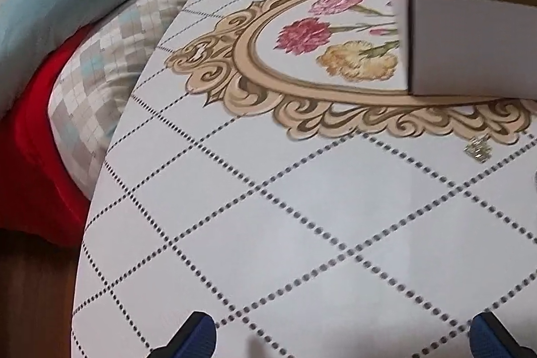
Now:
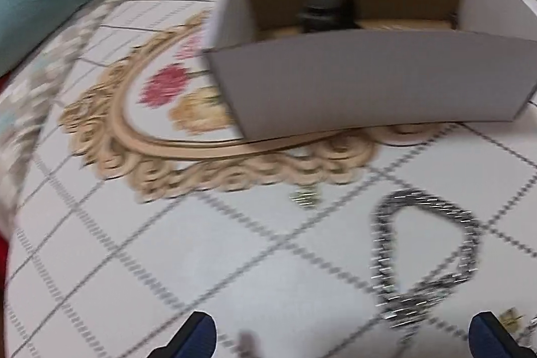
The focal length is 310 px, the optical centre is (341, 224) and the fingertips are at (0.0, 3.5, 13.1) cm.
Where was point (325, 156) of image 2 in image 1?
[489, 118]
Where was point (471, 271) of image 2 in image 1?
out of view
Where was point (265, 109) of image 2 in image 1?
[444, 63]
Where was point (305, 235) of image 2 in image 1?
[479, 185]
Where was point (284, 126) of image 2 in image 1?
[451, 84]
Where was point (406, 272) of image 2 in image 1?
out of view
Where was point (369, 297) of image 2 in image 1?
out of view
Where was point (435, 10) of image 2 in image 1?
out of view
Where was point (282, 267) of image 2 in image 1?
[461, 212]
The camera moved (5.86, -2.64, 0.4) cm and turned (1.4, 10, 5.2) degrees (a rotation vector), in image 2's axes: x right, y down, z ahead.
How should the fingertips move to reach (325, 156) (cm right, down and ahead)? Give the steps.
Match in image 1: (489, 118)
Lens distortion: too large to triangulate
Depth ≈ 16.3 cm
Right of the camera = (x - centre x) × depth / focal length = (325 - 341) × 16.3 / 310 = -0.8 cm
Down from the camera = (y - centre y) × depth / focal length = (156 - 224) × 16.3 / 310 = -3.6 cm
Offset = (right, down, depth) - fingertips = (-0.8, -3.6, 16.3) - (0.0, 3.5, 13.1) = (-0.8, -7.1, 3.2) cm
Is that point where the fingertips would close? no
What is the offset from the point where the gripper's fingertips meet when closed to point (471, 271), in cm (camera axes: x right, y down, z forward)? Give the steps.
Match in image 1: out of view, so can't triangulate
Depth ≈ 14.1 cm
Right of the camera ≈ 6.4 cm
Down from the camera ≈ 2.3 cm
Offset = (right, down, depth) - fingertips = (6.4, 2.3, 14.1) - (0.0, 3.5, 13.1) = (6.4, -1.2, 1.0) cm
Is that point where the fingertips would close? no
